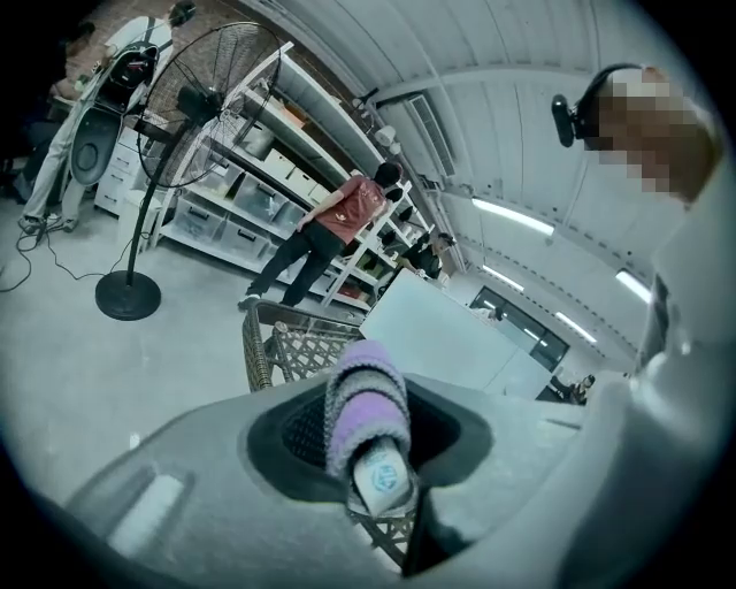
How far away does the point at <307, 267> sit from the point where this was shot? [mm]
The point at <307, 267> sits about 1413 millimetres away.
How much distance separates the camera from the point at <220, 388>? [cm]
61.1 centimetres, roughly.
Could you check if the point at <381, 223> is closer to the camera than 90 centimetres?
no
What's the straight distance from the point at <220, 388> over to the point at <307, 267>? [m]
Straight line: 1.054 metres.
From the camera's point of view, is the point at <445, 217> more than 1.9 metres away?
yes
